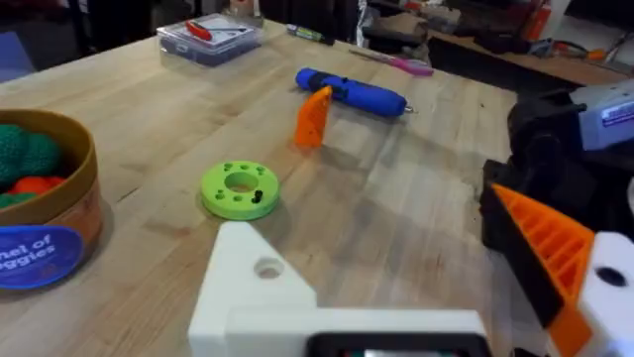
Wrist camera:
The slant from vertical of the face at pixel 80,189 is 4°.
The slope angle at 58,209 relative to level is 88°.
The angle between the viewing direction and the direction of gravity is 53°.
